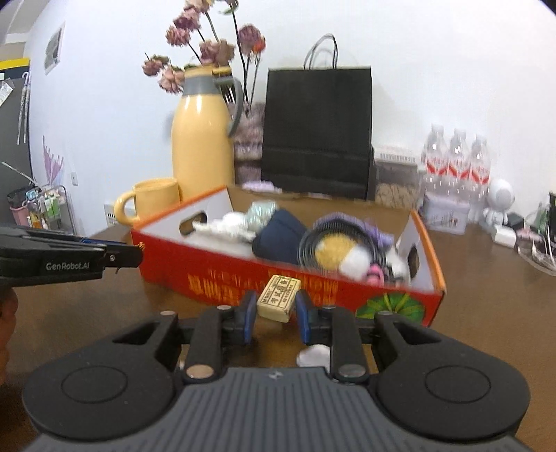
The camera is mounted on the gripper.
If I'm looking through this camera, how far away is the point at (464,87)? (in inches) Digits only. 17.7
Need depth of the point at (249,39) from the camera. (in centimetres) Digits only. 44.1
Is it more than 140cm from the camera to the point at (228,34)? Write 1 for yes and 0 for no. 0
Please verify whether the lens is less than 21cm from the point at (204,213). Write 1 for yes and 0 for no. 0
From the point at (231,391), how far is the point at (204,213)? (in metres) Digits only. 0.376
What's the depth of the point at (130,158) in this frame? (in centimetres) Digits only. 95.8
